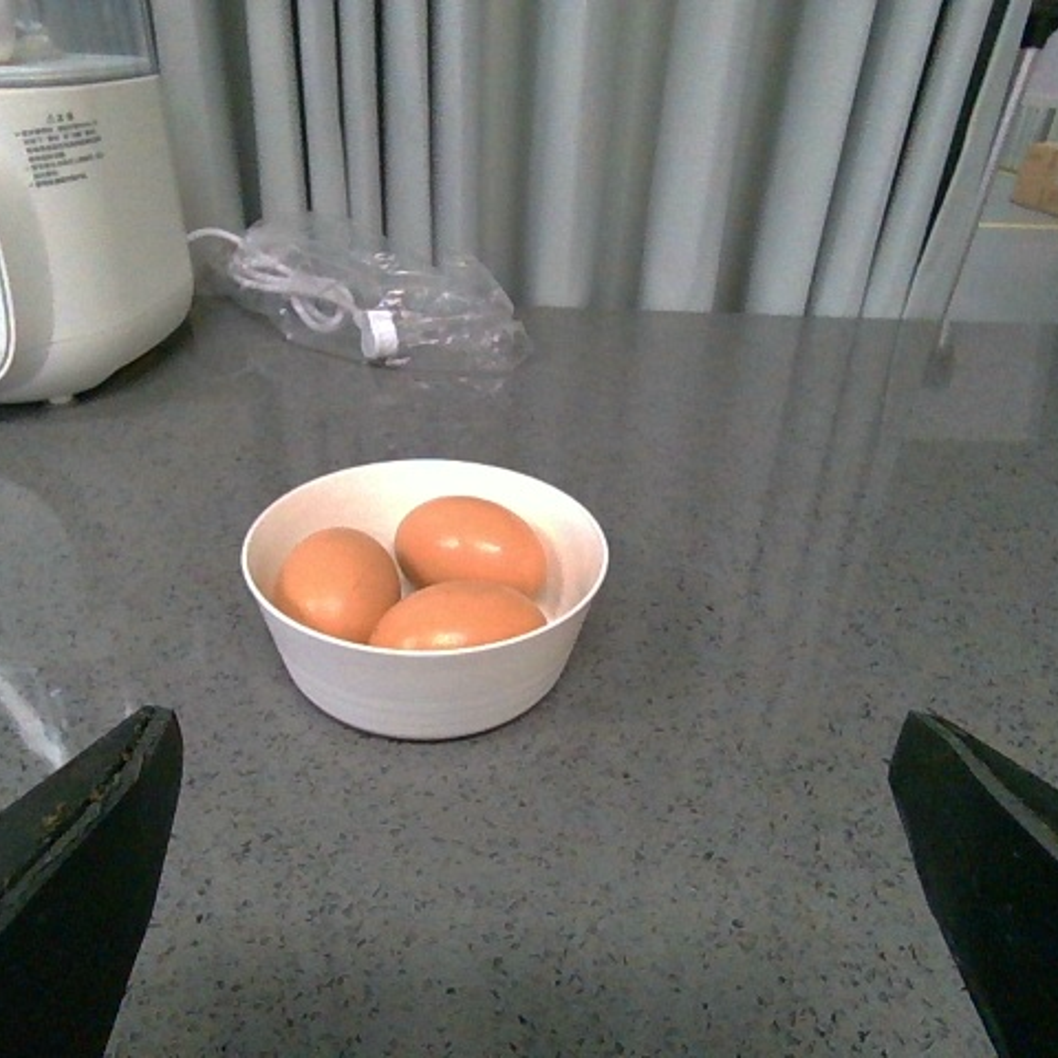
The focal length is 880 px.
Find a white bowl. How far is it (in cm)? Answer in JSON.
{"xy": [384, 693], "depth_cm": 25.1}
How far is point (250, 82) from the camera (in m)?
0.629
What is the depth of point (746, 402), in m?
0.524
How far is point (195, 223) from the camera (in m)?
0.671
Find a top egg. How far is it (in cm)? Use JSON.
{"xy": [457, 538], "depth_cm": 30.4}
